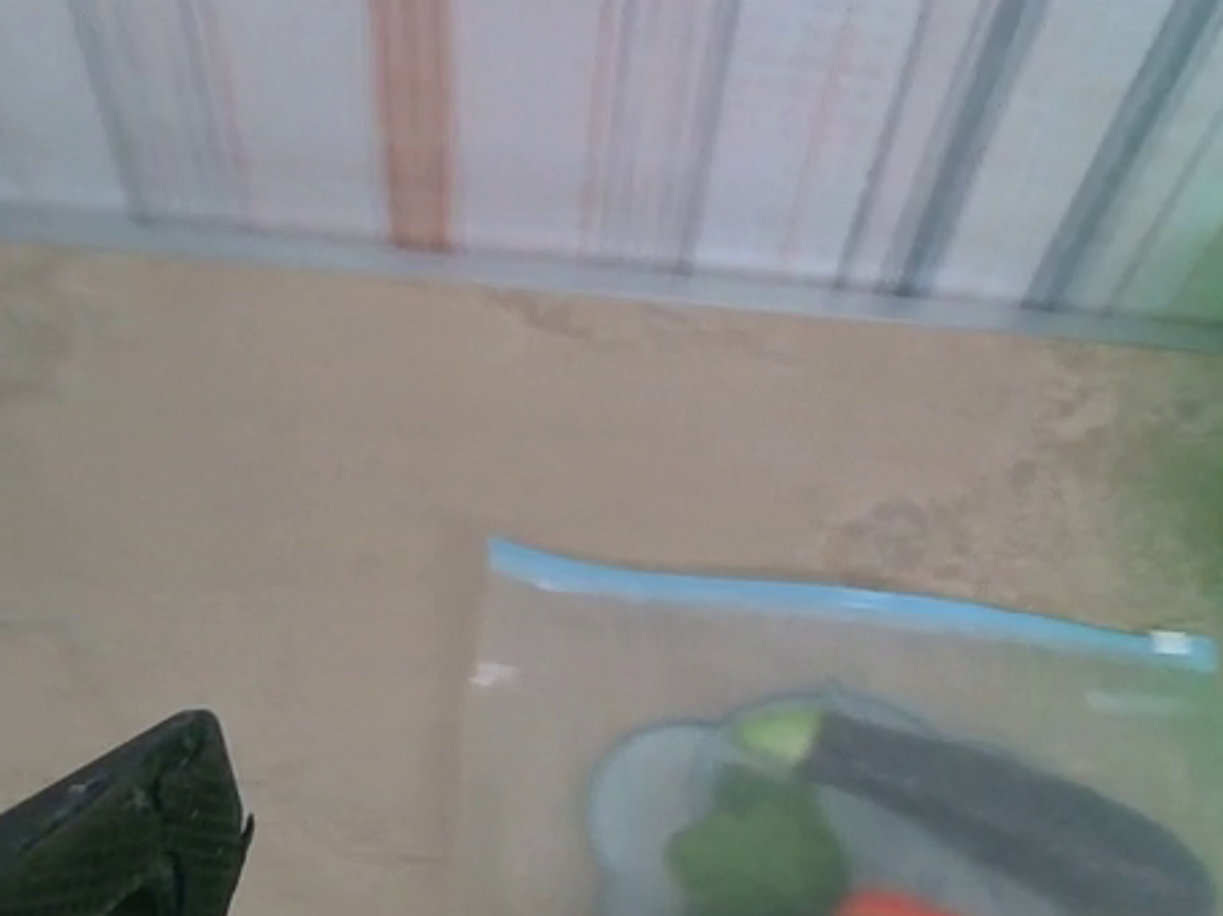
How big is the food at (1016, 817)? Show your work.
Real size ≈ 16.5 cm
Endpoints: (784, 707), (1212, 910)
Size in the image = √((1212 − 784)² + (910 − 707)²) = 474 px
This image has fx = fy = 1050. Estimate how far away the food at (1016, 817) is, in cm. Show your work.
Depth = focal length × real size ÷ size in the image = 1050 × 16.5 ÷ 474 = 36.6 cm
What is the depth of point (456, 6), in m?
0.455
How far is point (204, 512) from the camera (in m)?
0.405
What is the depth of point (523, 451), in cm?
45.1
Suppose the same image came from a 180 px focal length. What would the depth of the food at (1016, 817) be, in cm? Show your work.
Depth = focal length × real size ÷ size in the image = 180 × 16.5 ÷ 474 = 6.3 cm
